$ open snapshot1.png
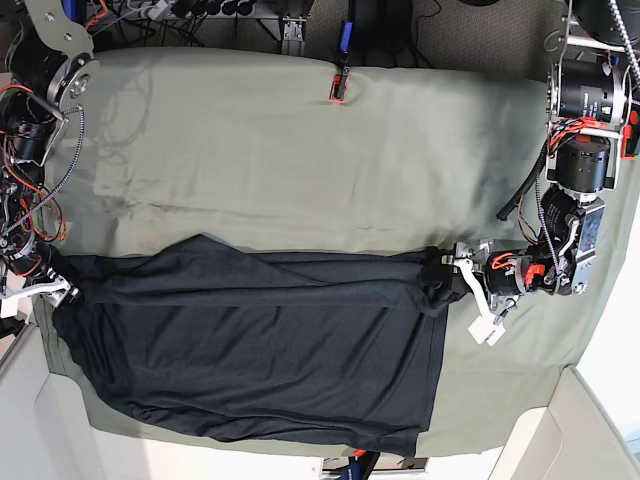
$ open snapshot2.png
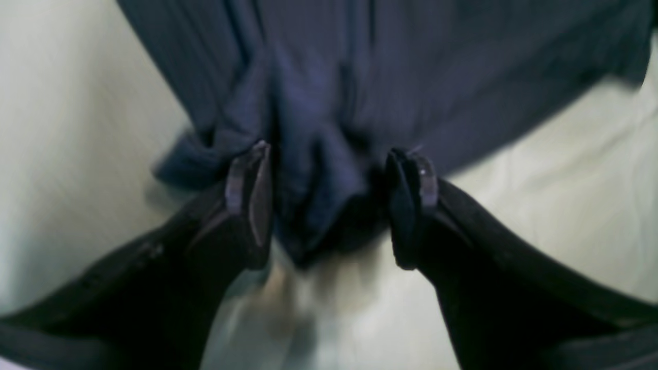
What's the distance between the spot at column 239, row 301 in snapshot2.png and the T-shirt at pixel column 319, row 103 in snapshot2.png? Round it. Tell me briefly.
I'd say 10 cm.
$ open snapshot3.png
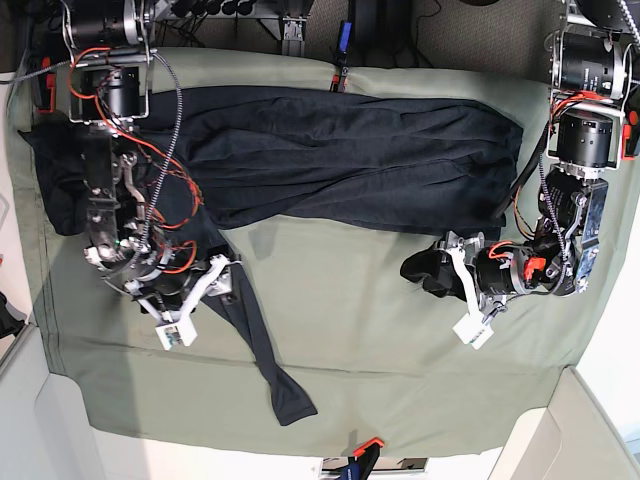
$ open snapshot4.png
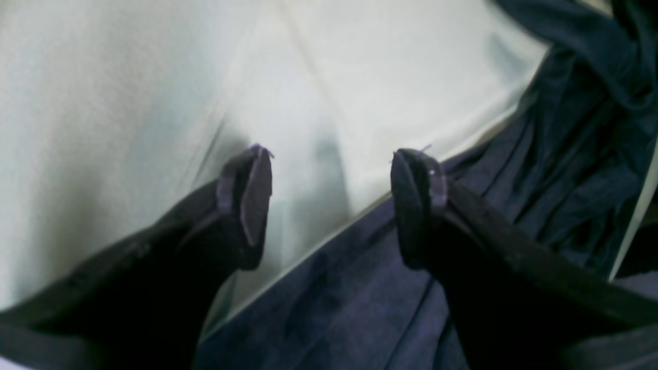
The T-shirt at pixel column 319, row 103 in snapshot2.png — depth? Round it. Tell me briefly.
13 cm, roughly.
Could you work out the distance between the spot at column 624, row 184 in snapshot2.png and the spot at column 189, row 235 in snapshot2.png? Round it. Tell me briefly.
The distance is about 31 cm.
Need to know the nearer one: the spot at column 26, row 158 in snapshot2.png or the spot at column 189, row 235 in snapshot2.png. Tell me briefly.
The spot at column 189, row 235 in snapshot2.png is closest.
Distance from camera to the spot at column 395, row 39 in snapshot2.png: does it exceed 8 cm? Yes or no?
yes
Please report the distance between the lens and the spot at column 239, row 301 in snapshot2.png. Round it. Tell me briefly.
Somewhere near 13 cm.
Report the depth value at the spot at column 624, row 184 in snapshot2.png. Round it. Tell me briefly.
22 cm or so.
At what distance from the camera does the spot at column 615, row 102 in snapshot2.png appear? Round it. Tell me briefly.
Looks like 21 cm.
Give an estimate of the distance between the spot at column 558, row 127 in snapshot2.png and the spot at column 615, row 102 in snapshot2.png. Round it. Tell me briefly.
I'd say 7 cm.
